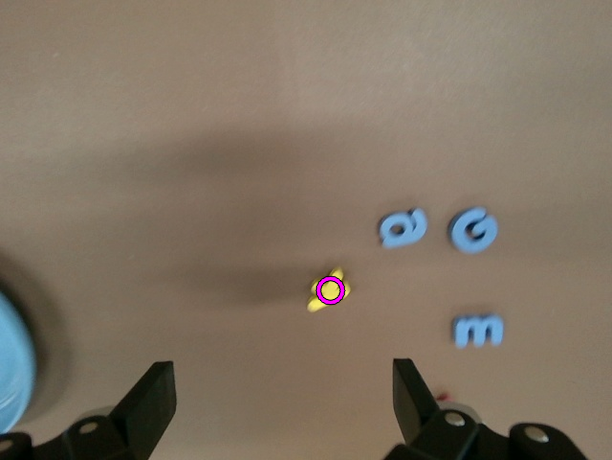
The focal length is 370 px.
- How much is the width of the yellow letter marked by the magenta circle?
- About 0.022 metres.
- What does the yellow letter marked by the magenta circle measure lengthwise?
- About 0.032 metres.
